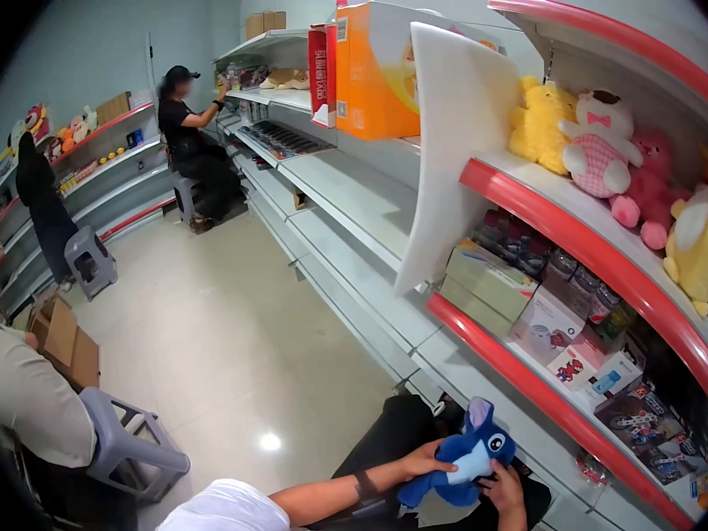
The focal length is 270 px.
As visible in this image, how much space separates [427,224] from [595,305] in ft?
1.30

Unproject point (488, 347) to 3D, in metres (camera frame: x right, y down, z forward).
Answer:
(0.284, 0.177, 0.509)

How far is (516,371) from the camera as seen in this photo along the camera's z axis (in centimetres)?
46.9

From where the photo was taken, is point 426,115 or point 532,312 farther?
point 532,312

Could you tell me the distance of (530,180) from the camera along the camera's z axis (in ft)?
1.06

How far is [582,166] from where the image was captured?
31.5 cm

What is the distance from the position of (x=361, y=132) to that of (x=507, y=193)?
274 mm

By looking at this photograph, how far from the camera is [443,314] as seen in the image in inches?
23.36

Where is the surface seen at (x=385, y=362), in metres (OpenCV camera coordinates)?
(0.130, 0.409, 1.084)

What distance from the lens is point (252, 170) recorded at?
5.769 ft

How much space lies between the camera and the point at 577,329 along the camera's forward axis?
1.169ft

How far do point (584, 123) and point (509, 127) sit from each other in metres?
0.16

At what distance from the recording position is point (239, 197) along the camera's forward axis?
6.868 ft

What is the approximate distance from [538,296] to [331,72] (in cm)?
58.6

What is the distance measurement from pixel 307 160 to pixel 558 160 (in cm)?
98.3

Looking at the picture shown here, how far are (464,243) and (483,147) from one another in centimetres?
20.2

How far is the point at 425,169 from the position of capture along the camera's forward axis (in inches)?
13.63

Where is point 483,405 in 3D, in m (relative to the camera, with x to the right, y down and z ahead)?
(0.275, 0.305, 0.485)

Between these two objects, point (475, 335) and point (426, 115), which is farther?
point (475, 335)

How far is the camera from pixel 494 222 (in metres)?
0.51
